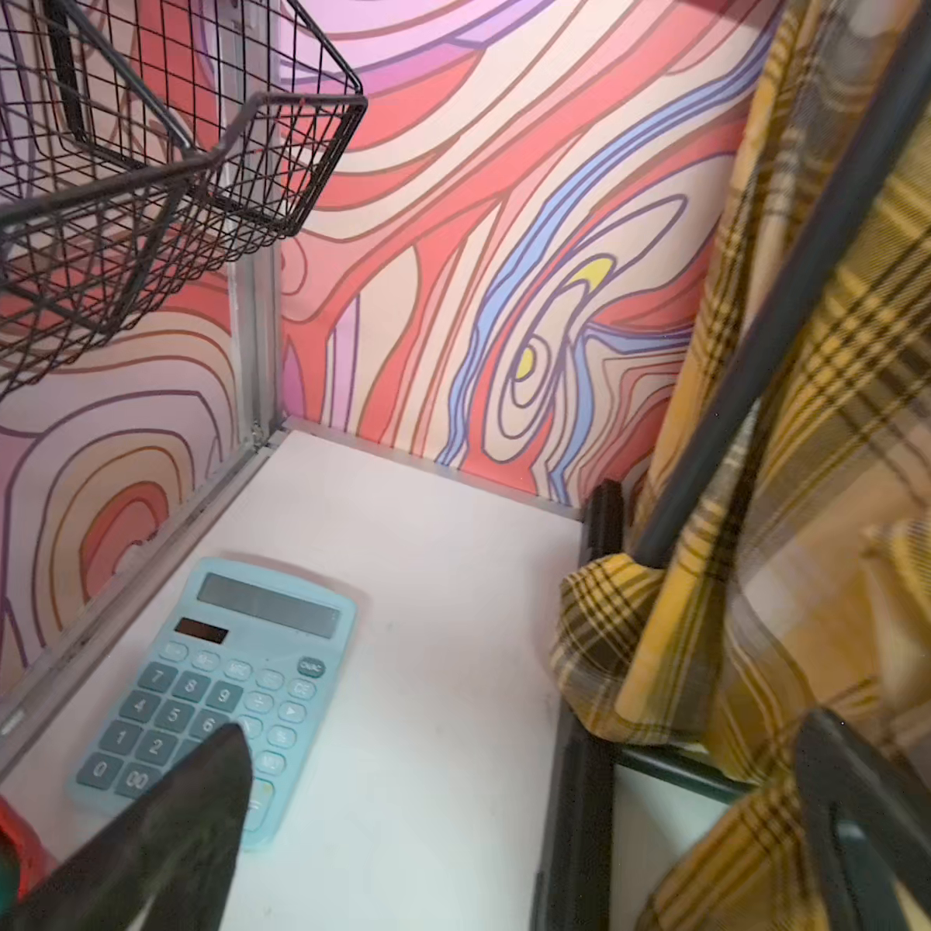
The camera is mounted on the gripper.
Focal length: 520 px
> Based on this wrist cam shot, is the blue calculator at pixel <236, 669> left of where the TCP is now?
Yes.
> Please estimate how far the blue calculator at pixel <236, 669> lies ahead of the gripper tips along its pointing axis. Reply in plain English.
Moving straight along its axis, the tool tip reaches the level of the blue calculator at pixel <236, 669> after 18.4 centimetres.
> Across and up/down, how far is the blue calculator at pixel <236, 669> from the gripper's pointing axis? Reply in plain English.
In the end effector's frame, pointing the fingers straight at the blue calculator at pixel <236, 669> calls for a shift of 17.3 centimetres to the left and 18.0 centimetres down.
